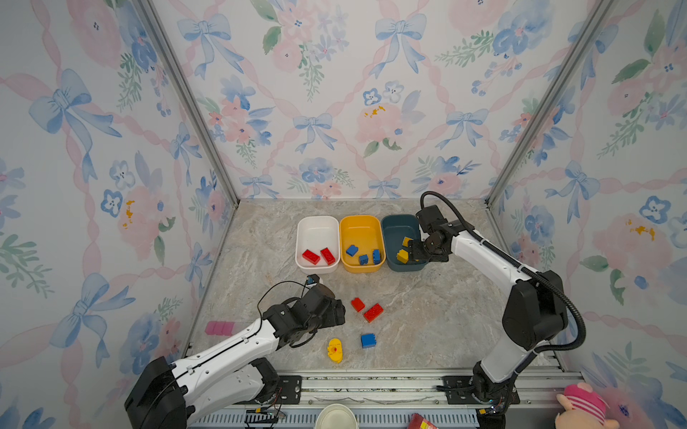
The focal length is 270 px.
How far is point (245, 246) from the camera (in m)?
1.075
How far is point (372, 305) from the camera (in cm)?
91.1
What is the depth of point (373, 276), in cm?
98.9
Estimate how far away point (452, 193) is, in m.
1.244
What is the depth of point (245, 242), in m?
1.087
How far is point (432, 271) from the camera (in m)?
1.005
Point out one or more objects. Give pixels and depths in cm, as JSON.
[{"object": "blue lego brick", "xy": [353, 249], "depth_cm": 104.9}, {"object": "yellow plastic container", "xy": [362, 244], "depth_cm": 106.2}, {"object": "small red lego brick", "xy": [358, 305], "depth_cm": 91.3}, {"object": "blue lego brick", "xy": [369, 340], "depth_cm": 84.3}]
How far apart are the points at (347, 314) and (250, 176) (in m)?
0.720
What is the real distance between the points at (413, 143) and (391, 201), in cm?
29.1
